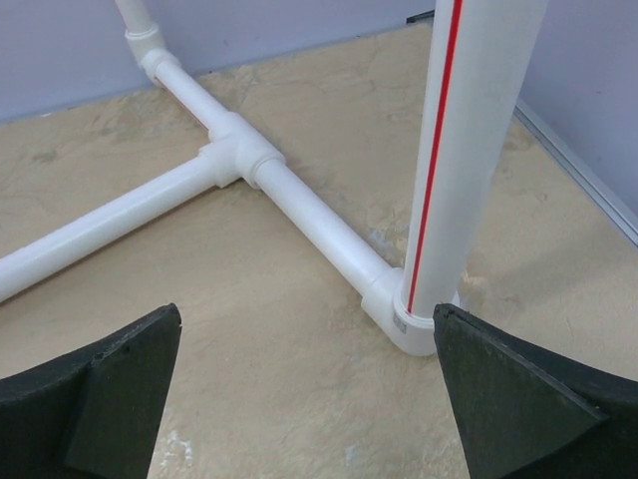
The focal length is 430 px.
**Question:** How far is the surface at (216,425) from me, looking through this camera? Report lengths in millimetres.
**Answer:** 235

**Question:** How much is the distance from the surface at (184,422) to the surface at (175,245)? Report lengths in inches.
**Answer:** 5.1

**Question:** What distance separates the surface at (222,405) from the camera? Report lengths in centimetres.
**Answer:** 24.2

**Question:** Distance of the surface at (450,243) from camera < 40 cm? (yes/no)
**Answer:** yes

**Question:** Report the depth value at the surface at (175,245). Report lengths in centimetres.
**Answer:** 31.5

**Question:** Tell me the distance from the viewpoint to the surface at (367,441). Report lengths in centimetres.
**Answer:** 22.6

